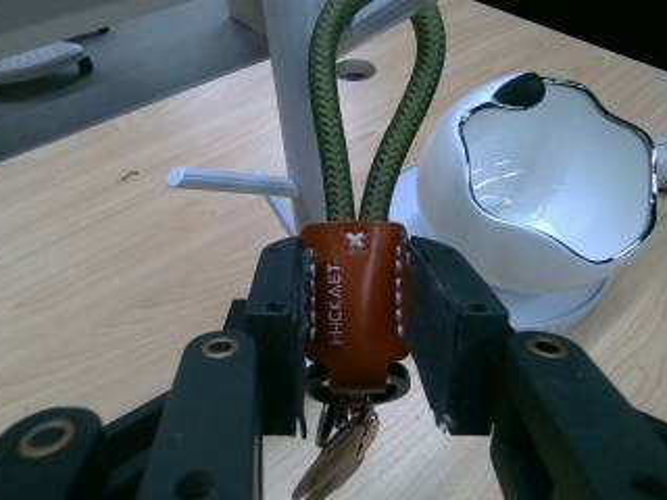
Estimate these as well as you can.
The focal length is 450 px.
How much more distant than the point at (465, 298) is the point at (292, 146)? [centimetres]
Roughly 8.3 centimeters
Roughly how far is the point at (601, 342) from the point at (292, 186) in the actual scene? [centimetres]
Roughly 22.7 centimeters
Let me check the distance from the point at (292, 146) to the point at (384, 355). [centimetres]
Roughly 9.2 centimeters
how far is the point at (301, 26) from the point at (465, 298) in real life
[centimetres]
Roughly 8.1 centimeters
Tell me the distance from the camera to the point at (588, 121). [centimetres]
Roughly 28.6 centimeters
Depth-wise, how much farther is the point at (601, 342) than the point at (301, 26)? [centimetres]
Roughly 17.0 centimeters
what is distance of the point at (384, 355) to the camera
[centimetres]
Roughly 9.7 centimeters
